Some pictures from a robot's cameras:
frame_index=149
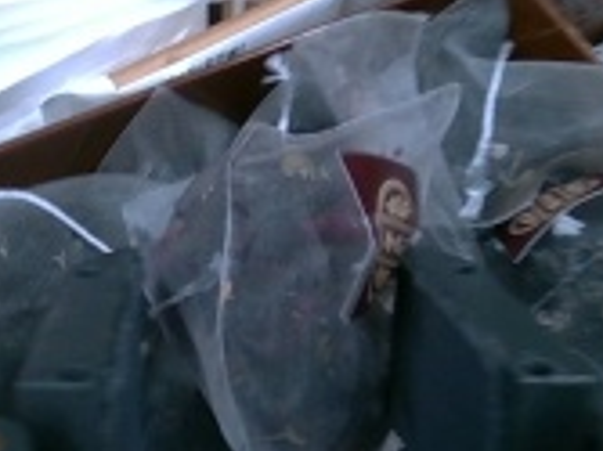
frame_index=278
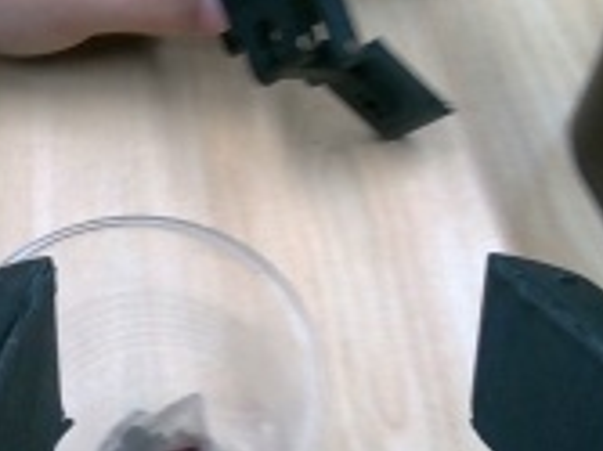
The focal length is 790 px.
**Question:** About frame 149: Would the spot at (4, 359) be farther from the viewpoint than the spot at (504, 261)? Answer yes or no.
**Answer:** no

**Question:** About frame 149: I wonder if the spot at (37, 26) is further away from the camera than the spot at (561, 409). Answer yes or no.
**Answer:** yes

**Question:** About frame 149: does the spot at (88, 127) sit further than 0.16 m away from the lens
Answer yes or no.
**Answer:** no

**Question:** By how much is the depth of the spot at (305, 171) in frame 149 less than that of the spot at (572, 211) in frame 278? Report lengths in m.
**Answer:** 0.181 m

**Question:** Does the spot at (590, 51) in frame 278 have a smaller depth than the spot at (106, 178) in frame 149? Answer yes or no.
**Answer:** no

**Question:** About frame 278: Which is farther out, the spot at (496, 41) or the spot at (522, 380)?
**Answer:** the spot at (496, 41)

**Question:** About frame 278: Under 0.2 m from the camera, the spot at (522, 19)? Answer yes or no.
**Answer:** no

